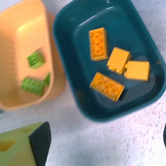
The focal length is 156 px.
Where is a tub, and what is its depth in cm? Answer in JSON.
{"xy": [124, 22], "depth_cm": 33.8}
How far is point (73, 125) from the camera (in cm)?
34.3
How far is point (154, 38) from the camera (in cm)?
31.5
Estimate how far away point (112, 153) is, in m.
0.306
